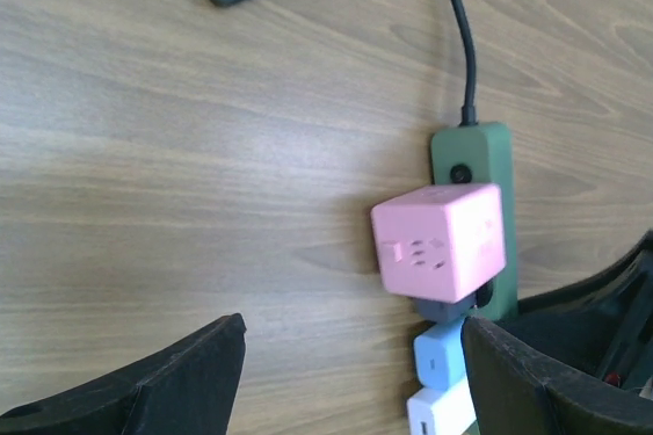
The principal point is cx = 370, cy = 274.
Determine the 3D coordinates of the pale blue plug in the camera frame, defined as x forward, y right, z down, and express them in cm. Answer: (31.4, 4.7, 5.2)
